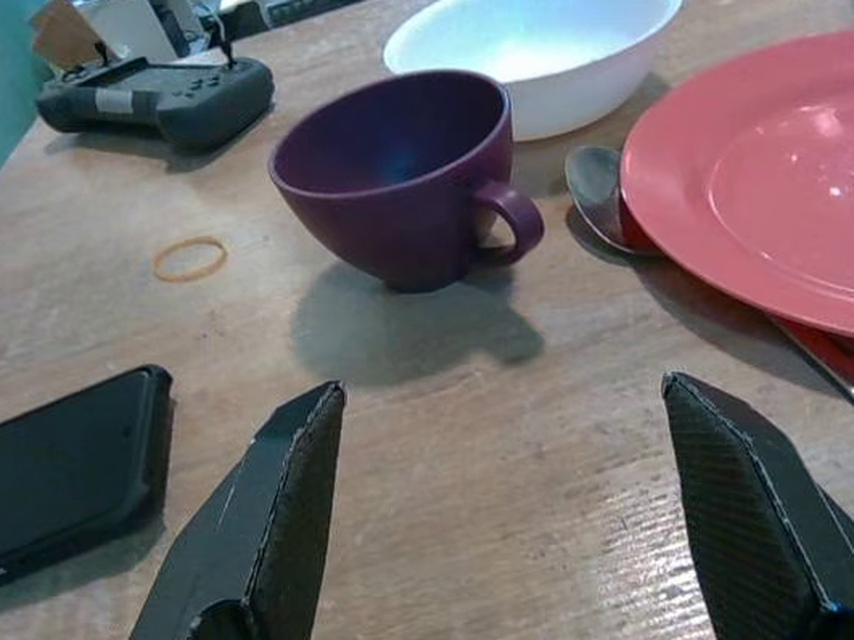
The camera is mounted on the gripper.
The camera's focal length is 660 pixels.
<question>How wide do my fingers need to spread to hold the purple cup at (388, 171) (mm)? Leave out the unit.</question>
<answer>82</answer>
<question>Along the viewing direction, how far away is the red plate at (767, 169) (mm)? Leave out the unit.</question>
<answer>268</answer>
<question>I want to know how far the purple cup at (388, 171) is from the camera. (Unit: mm) Leave out the unit.</question>
<answer>306</answer>
